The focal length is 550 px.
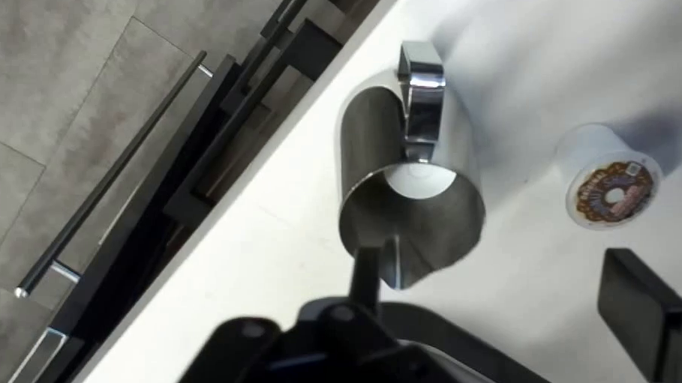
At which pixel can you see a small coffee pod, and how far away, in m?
(614, 191), 0.268 m

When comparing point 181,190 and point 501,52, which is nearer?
point 501,52

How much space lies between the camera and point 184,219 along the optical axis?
19.41 inches

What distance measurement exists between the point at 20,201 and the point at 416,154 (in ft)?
4.598

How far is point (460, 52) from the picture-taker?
28.3 cm

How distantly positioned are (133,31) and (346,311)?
116.2 centimetres

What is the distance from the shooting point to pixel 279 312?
396mm

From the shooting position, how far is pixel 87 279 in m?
0.560

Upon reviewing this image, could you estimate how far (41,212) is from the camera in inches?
55.46

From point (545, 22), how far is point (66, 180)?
131.2 centimetres

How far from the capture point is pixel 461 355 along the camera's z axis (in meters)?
0.377

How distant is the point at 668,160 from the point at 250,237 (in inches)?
10.29

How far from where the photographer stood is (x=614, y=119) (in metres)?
0.300

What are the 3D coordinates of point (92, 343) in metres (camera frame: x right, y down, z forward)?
(-0.227, 0.141, 0.523)

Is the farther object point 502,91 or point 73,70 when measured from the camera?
point 73,70

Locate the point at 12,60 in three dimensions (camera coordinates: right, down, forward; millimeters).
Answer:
(-669, -267, 1206)

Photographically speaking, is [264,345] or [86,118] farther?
[86,118]

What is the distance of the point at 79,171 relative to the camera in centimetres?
133.8
